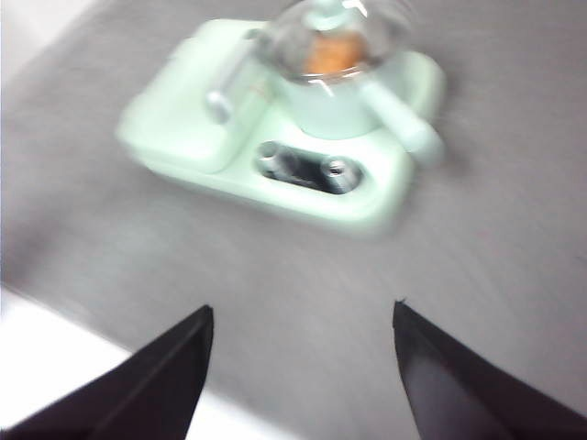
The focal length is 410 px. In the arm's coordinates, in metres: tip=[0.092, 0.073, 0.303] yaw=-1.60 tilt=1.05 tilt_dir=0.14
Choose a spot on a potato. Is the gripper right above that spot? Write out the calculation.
Potato: at (331, 53)
Spot straight below the gripper: below the image
Error right in the image ≈ -0.008 m
Error up in the image ≈ 0.366 m
Image right, in the arm's axes = (cos(yaw), sin(yaw)) = (cos(-1.60), sin(-1.60)) = (-0.029, -1.000)
Image up, in the arm's axes = (-sin(yaw), cos(yaw)) = (1.000, -0.029)
Move = error right × image right + error up × image up = -0.008 × (-0.029, -1.000) + 0.366 × (1.000, -0.029) = (0.366, -0.003) m
Goal = tip + move = (0.092, 0.073) + (0.366, -0.003) = (0.458, 0.070) m
Distance to move = √(0.366² + (-0.003)²) = 0.366 m
Lined up (within 0.02 m)? 0.366 ≥ 0.02, so no
